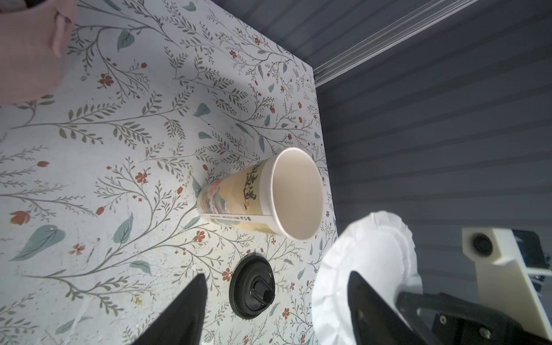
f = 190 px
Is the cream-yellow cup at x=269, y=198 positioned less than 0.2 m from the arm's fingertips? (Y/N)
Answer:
Y
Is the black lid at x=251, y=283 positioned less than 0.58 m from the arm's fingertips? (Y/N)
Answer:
Y
